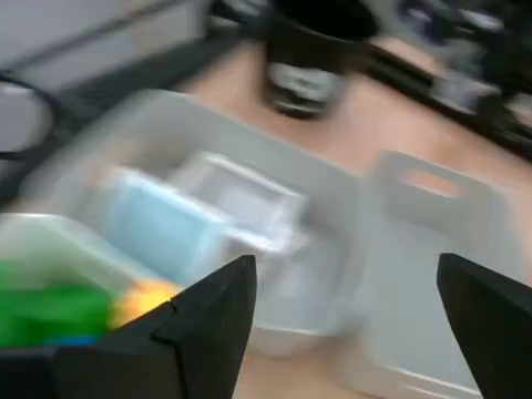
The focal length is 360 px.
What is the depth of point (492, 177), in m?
0.48
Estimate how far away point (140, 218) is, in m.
0.24
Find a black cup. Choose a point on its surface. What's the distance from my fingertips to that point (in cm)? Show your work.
Where the fingertips would meet: at (345, 266), depth ≈ 11.0 cm
Black cup: at (339, 27), depth ≈ 44.1 cm
Forward = object depth - fingertip depth = 44.1 - 11.0 = 33.1 cm
Right of the fingertips ≈ 2.4 cm
Down from the fingertips ≈ -23.6 cm
Distance = √(forward² + right² + down²) = √(33.1² + 2.4² + (-23.6)²) = 40.7 cm
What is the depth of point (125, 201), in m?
0.24
